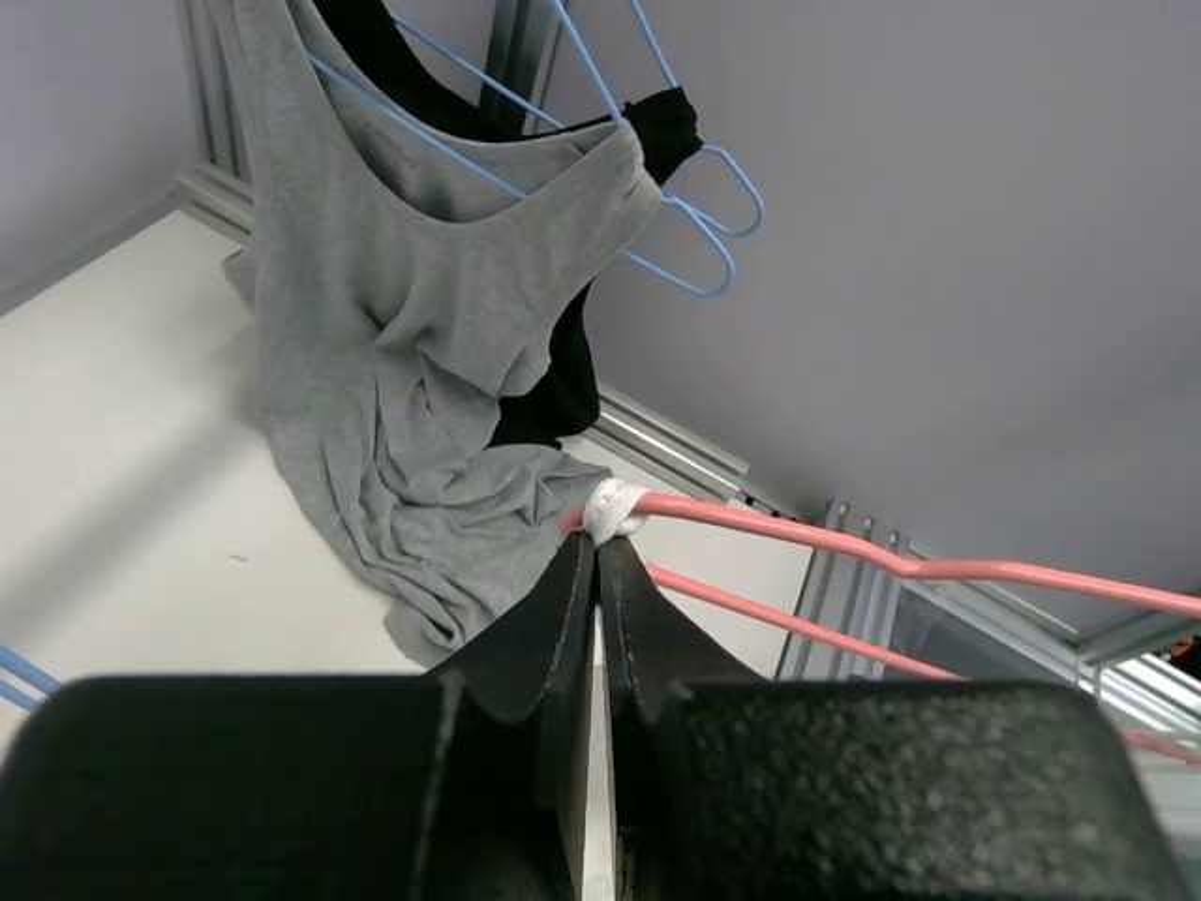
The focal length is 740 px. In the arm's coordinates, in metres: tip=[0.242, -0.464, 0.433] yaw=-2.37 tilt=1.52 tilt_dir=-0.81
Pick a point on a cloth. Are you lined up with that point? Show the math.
Cloth: at (406, 290)
Spot straight below the gripper: (426, 855)
Error right in the image ≈ -0.077 m
Error up in the image ≈ 0.337 m
Image right, in the arm's axes = (cos(yaw), sin(yaw)) = (cos(-2.37), sin(-2.37)) = (-0.717, -0.697)
Image up, in the arm's axes = (-sin(yaw), cos(yaw)) = (0.697, -0.717)
Move = error right × image right + error up × image up = -0.077 × (-0.717, -0.697) + 0.337 × (0.697, -0.717) = (0.290, -0.188) m
Goal = tip + move = (0.242, -0.464) + (0.290, -0.188) = (0.532, -0.652) m
Length of the move = √(0.290² + (-0.188)²) = 0.346 m
Lined up (within 0.02 m)? 0.346 ≥ 0.02, so no
